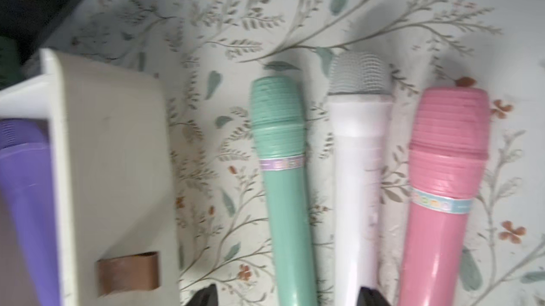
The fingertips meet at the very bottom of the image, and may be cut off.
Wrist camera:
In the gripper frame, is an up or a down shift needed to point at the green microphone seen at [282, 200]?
down
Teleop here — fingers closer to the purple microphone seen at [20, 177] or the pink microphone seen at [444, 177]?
the pink microphone
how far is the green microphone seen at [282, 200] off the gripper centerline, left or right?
0.8 cm to the left
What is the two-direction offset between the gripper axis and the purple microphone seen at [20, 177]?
23.2 cm to the left and 4.8 cm down
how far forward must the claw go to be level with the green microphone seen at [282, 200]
12.5 cm
